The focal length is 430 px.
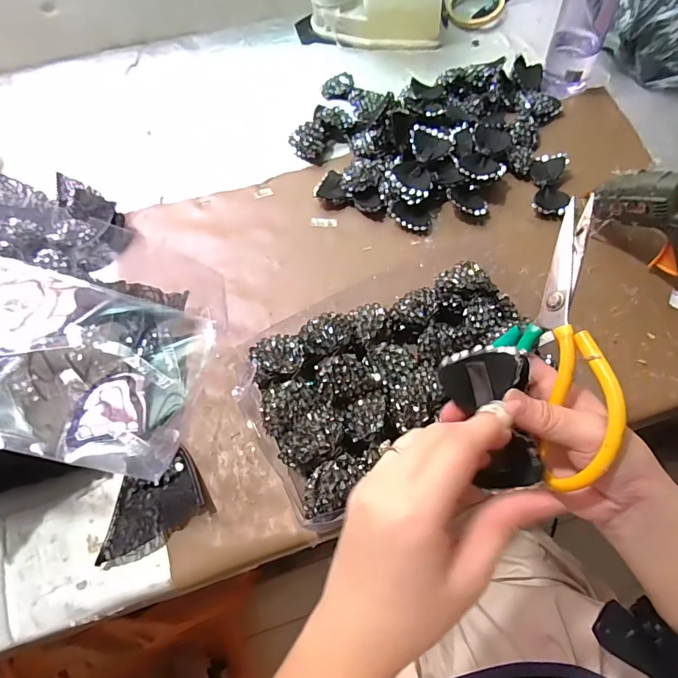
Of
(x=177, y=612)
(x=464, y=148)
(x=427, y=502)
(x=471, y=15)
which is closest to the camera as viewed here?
(x=427, y=502)

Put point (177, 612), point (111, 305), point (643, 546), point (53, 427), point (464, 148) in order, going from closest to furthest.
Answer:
point (643, 546) < point (53, 427) < point (111, 305) < point (464, 148) < point (177, 612)

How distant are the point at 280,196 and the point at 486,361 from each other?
0.44m

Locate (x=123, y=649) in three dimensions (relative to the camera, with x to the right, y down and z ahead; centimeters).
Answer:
(-38.0, 56.4, 77.6)

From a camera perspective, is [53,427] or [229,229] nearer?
[53,427]

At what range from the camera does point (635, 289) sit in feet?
1.57

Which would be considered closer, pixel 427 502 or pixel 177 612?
pixel 427 502

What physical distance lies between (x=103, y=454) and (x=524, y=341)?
362 millimetres

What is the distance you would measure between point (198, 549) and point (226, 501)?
1.96 inches

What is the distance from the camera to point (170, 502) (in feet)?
1.41

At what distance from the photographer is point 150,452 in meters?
0.41

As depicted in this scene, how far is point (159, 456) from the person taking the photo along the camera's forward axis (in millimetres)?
408

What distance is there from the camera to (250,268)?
0.56 metres

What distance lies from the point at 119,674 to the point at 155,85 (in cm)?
99.1

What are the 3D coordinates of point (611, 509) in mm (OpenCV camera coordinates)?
(177, 110, 246)

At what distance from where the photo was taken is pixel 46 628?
40.2 centimetres

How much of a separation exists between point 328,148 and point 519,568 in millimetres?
610

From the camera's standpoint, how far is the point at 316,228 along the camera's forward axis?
0.57 m

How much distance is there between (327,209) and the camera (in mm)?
585

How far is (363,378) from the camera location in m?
0.41

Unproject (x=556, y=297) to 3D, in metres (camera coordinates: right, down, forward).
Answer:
(0.143, -0.026, 0.268)

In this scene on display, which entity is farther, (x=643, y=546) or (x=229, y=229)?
(x=229, y=229)

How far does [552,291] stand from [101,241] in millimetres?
529
